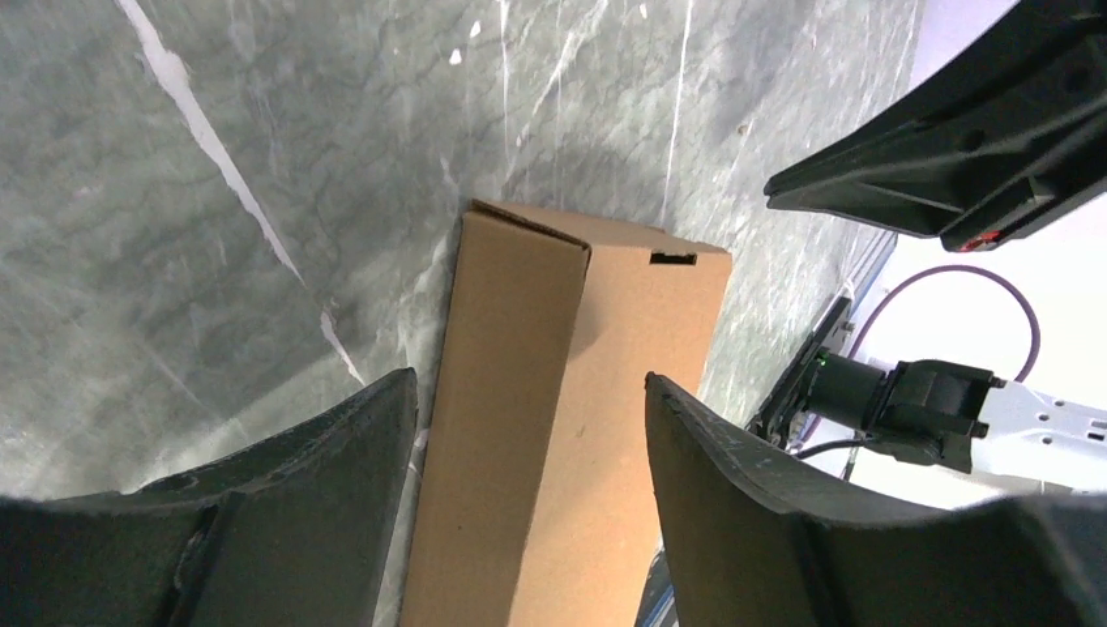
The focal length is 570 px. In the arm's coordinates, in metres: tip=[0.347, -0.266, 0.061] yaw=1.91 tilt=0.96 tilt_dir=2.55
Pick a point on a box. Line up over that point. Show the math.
Box: pixel (586, 301)
Where the gripper would land: (418, 333)
Offset right in the picture ≈ 0.018 m
Offset up in the picture ≈ 0.019 m
Picture right, in the arm's axes = (cos(yaw), sin(yaw)) = (cos(1.91), sin(1.91)) = (-0.333, 0.943)
Picture up, in the arm's axes = (-sin(yaw), cos(yaw)) = (-0.943, -0.333)
Move = offset right · picture right + offset up · picture up = 0.018 · (-0.333, 0.943) + 0.019 · (-0.943, -0.333) = (-0.024, 0.011) m
Target = tip + move = (0.347, -0.266) + (-0.024, 0.011) = (0.323, -0.255) m
Distance to move = √((-0.024)² + 0.011²) = 0.026 m
Lined up already (within 0.02 m)? 0.026 ≥ 0.02, so no
